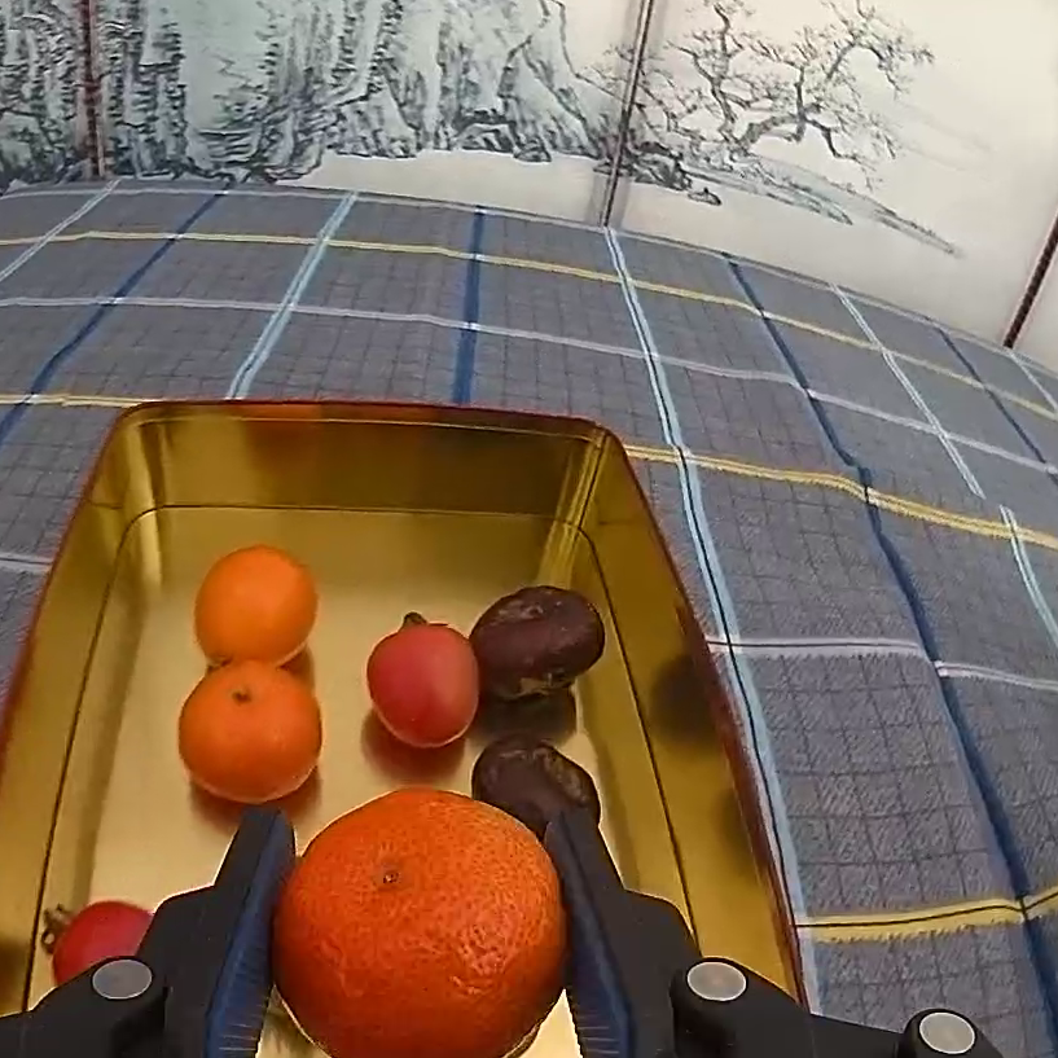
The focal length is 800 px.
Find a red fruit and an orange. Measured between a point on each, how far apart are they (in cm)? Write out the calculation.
Red fruit: at (422, 670), depth ≈ 21.9 cm
Orange: at (422, 909), depth ≈ 8.8 cm
Offset in the image plane ≈ 2.0 cm
Depth offset = 21.9 - 8.8 = 13.1 cm
Straight-line distance = √(offset in the image plane² + depth offset²) = √(2.0² + 13.1²) = 13.3 cm
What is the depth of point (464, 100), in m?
0.60
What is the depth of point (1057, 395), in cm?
53.3
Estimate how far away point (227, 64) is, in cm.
56.9
